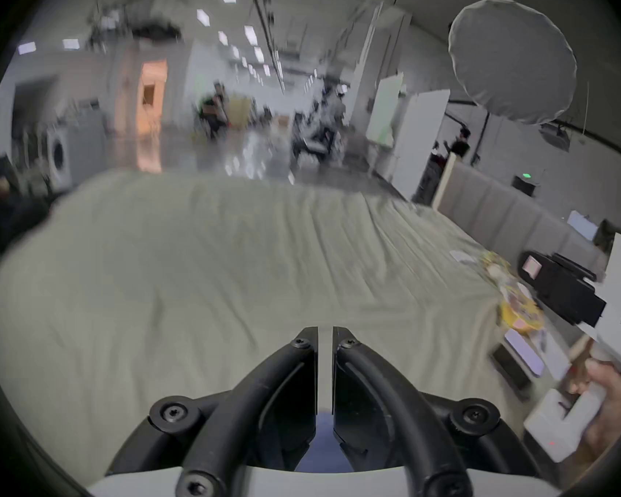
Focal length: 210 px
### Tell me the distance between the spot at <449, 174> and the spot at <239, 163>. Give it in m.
2.940

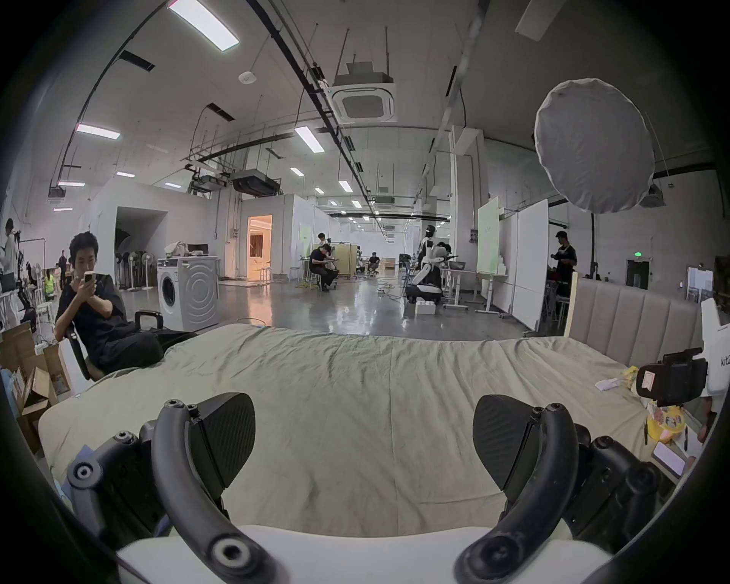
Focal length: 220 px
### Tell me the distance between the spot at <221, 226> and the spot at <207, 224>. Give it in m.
0.667

